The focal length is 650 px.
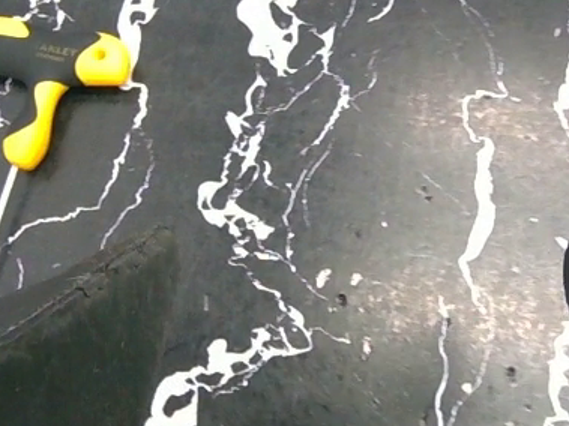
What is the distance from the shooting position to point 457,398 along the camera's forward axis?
0.219m

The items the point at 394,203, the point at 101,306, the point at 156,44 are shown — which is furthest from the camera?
the point at 156,44

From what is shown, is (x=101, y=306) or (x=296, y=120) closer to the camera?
(x=101, y=306)

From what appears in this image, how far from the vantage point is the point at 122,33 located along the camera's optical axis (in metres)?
0.263

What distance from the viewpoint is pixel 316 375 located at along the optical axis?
225 mm

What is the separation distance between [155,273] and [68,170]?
0.124 m

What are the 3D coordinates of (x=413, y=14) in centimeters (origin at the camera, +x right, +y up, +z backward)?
(5.3, 8.1, -25.6)

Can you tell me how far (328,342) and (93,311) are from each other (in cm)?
12.6

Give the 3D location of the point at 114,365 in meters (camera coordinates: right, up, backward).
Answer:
(-0.029, -0.027, -0.122)

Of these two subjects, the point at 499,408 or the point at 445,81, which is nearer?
the point at 499,408

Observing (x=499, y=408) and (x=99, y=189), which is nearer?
(x=499, y=408)

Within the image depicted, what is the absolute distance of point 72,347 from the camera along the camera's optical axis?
10.6cm

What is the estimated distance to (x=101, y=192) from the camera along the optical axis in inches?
9.73

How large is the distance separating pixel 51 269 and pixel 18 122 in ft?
0.190

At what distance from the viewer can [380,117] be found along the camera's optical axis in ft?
0.808

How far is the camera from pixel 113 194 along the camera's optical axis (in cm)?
24.7

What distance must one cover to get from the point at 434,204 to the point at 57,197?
0.449 ft

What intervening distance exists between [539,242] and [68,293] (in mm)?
175

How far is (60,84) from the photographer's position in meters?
0.248

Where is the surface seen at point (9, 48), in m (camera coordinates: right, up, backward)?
(-0.099, 0.061, -0.249)

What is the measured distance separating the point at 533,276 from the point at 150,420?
0.140 m

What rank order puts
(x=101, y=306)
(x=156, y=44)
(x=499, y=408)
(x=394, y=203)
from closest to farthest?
(x=101, y=306) → (x=499, y=408) → (x=394, y=203) → (x=156, y=44)

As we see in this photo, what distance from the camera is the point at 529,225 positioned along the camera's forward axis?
0.759ft
